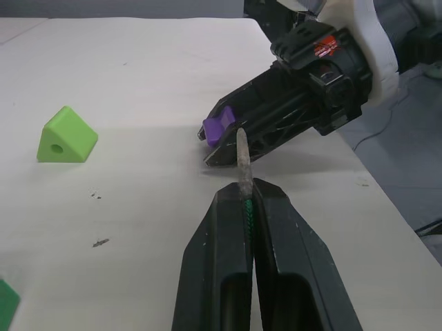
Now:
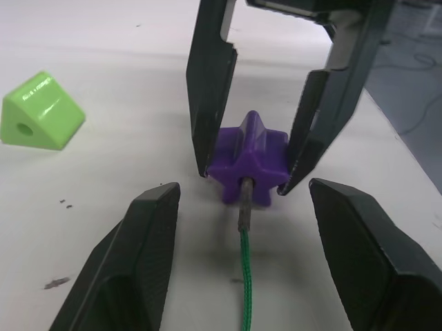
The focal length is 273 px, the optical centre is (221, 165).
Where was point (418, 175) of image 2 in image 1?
[348, 155]
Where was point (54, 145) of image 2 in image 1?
[79, 158]
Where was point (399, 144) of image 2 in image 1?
[336, 136]
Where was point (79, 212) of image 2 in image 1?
[107, 200]
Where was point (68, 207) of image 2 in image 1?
[97, 198]
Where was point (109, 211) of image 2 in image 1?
[128, 198]
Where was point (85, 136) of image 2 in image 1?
[100, 151]
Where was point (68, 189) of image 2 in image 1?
[95, 187]
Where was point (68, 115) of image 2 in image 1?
[86, 136]
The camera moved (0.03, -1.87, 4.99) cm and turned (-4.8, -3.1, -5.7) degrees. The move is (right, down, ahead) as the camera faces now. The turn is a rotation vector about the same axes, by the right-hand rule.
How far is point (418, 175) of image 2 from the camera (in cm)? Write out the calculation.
Match in image 1: (348, 155)
Lens distortion: small
With the camera's turn undone = (348, 155) rotated by (4.8, 3.1, 5.7) degrees = (369, 145)
Parallax in x = 369 - 418 = -49 px
Pixels from centre = 369 - 221 = 148 px
Depth = (focal length · move right - pixels from centre · move ahead) / parallax = (273 · 0.03 - 148 · 4.99) / (-49) = (8.19 - 738.52) / (-49) = -730.33 / (-49) = 14.9 cm
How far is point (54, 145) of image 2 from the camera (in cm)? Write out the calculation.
Match in image 1: (79, 158)
Lens distortion: small
With the camera's turn undone = (79, 158) rotated by (4.8, 3.1, 5.7) degrees = (99, 122)
Parallax in x = 99 - 54 = 45 px
Pixels from centre = 99 - 221 = -122 px
Depth = (focal length · move right - pixels from centre · move ahead) / parallax = (273 · 0.03 - (-122) · 4.99) / 45 = (8.19 - (-608.78)) / 45 = 616.97 / 45 = 13.7 cm
